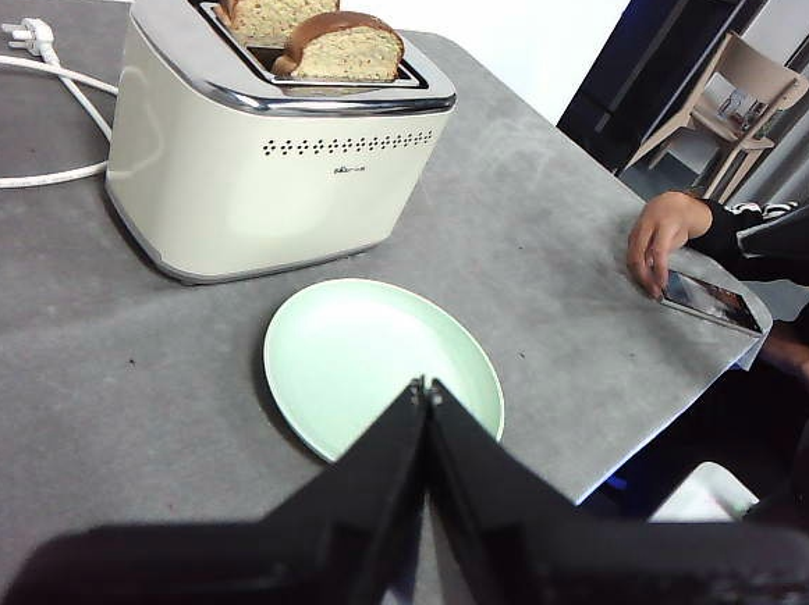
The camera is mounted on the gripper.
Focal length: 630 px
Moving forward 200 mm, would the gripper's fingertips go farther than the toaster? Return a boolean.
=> False
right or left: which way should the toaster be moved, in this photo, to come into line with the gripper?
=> Right.
